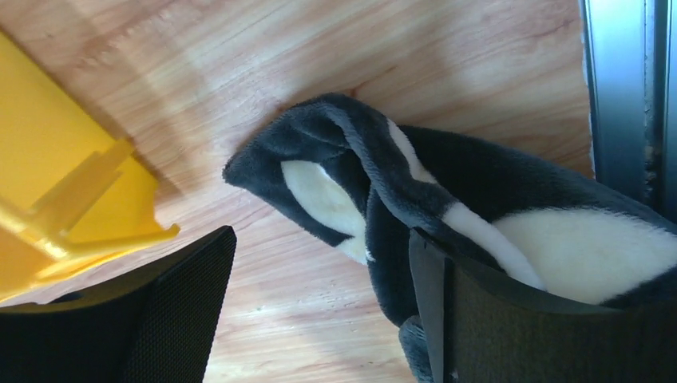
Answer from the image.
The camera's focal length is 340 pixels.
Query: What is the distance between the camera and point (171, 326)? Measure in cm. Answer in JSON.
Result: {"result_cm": 9.2}
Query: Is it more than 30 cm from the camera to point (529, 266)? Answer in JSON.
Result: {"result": false}
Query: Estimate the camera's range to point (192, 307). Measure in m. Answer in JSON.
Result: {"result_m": 0.105}
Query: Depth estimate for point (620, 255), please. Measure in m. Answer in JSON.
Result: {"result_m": 0.138}
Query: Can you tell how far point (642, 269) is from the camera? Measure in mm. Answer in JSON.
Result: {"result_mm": 135}
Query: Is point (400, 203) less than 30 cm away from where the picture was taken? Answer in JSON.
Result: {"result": true}
